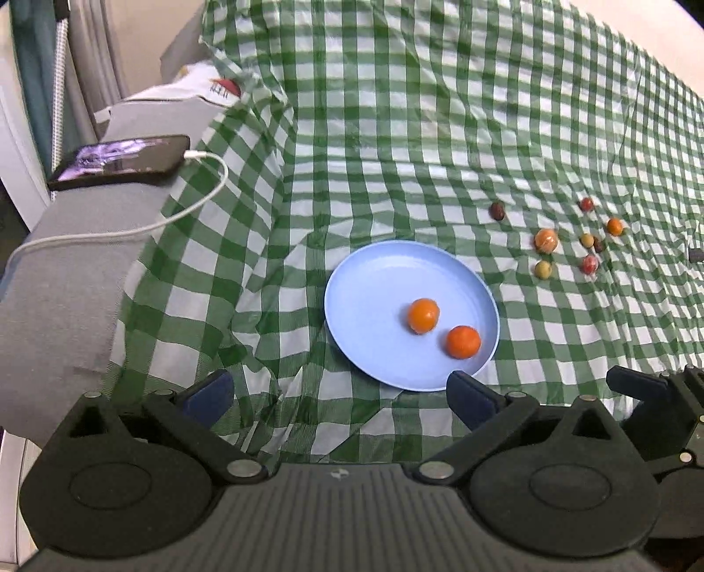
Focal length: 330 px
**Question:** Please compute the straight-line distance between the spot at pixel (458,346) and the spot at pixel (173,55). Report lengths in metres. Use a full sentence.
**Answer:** The 3D distance between the spot at pixel (458,346) and the spot at pixel (173,55) comes to 0.791 m.

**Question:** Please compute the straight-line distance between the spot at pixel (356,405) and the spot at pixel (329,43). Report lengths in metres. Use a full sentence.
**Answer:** The 3D distance between the spot at pixel (356,405) and the spot at pixel (329,43) comes to 0.615 m.

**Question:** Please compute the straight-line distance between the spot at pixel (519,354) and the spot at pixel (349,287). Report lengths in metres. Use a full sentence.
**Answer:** The 3D distance between the spot at pixel (519,354) and the spot at pixel (349,287) comes to 0.220 m.

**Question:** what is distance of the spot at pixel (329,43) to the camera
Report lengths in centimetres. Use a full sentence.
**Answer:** The depth of the spot at pixel (329,43) is 49.2 cm.

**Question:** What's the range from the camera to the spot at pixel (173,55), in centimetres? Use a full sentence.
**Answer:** From the lens, the spot at pixel (173,55) is about 51.0 cm away.

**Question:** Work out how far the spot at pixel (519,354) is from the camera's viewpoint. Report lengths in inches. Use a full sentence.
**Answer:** The distance between the lens and the spot at pixel (519,354) is 13.6 in.

